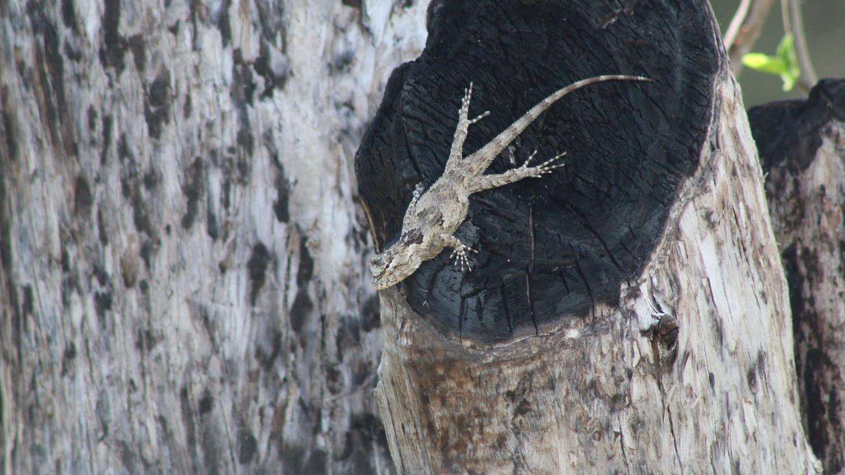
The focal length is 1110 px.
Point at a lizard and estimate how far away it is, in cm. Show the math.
Location: (459, 187)
Edge pixels: (373, 282), (603, 75)
Apparent size = √((603 − 373)² + (282 − 75)²) = 309 px
Real size ≈ 16.5 cm
Depth = focal length × real size ÷ apparent size = 1110 × 16.5 ÷ 309 = 59.3 cm
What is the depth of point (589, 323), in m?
0.523
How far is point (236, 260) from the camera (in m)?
0.695
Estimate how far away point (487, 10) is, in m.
0.625
